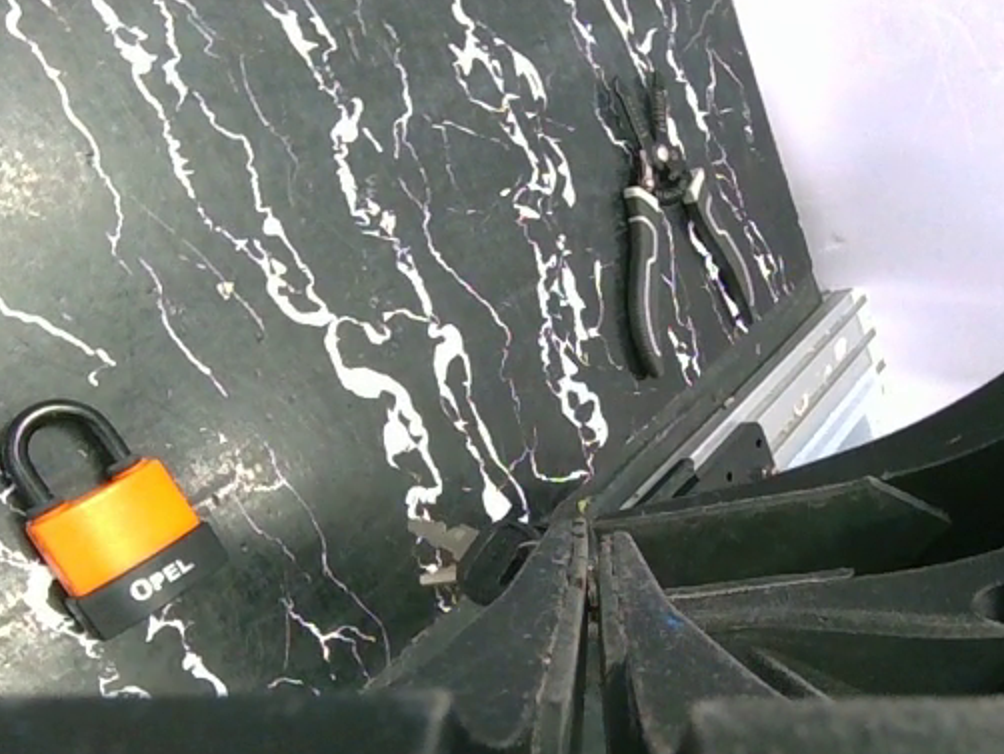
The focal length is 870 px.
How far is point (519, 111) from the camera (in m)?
0.424
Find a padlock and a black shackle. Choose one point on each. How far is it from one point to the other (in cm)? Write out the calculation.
Padlock: pixel (129, 547), depth ≈ 26.5 cm
Black shackle: pixel (57, 411), depth ≈ 26.4 cm
Gap across the image ≈ 4.7 cm
Depth gap = 26.5 - 26.4 = 0.1 cm
Straight-line distance = √(gap across the image² + depth gap²) = √(4.7² + 0.1²) = 4.7 cm
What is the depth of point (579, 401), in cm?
44.9
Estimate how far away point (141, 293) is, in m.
0.292
